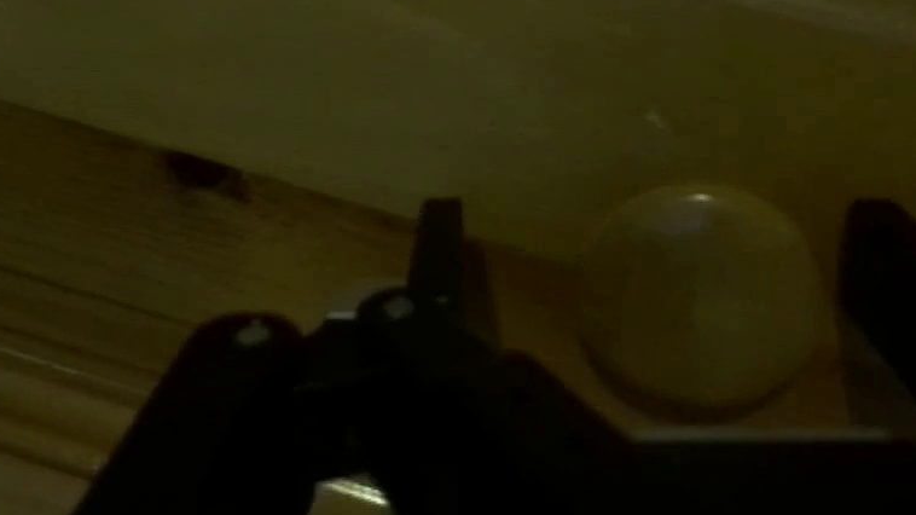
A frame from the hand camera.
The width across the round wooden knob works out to 4.7 centimetres.
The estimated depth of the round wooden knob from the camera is 16.8 centimetres.
